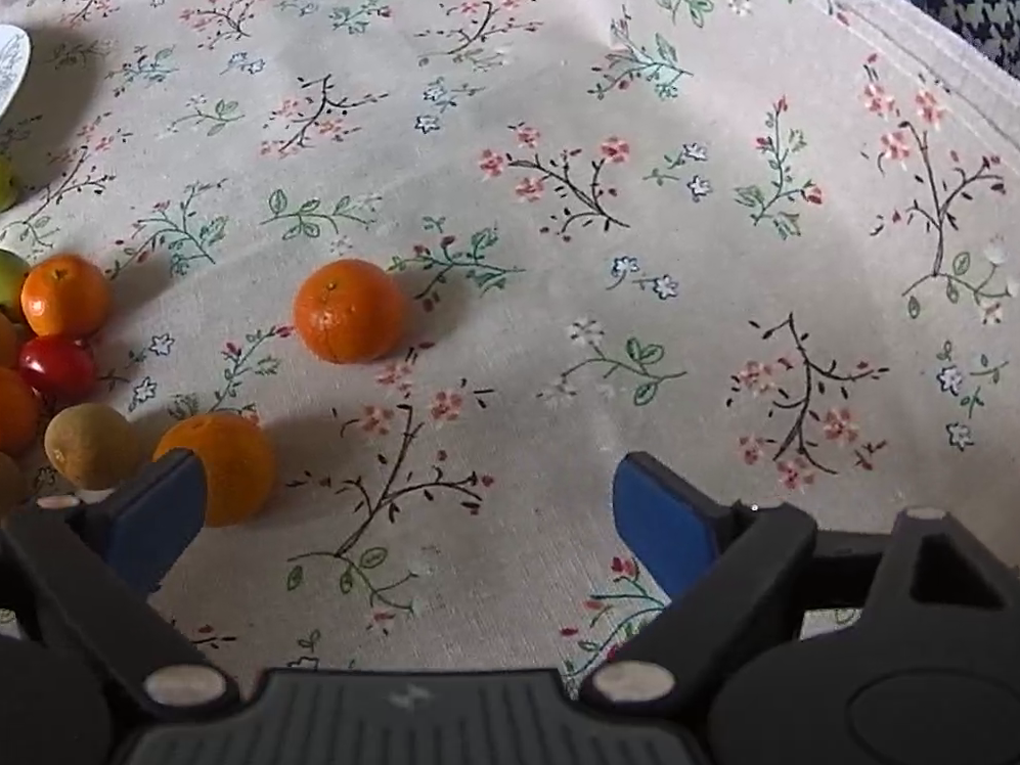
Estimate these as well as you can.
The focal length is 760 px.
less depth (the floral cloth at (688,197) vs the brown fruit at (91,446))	brown fruit
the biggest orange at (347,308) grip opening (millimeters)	34
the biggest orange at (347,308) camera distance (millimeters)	223
